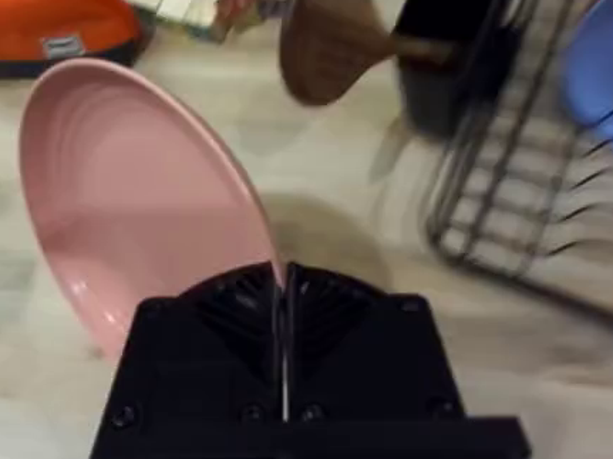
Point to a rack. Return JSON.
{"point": [514, 193]}
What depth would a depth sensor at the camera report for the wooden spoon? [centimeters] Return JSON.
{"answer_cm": 27.3}
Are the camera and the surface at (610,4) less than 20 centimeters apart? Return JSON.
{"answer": false}
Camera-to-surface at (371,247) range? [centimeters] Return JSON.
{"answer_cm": 43.8}
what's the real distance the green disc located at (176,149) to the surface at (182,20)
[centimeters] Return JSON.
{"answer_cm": null}
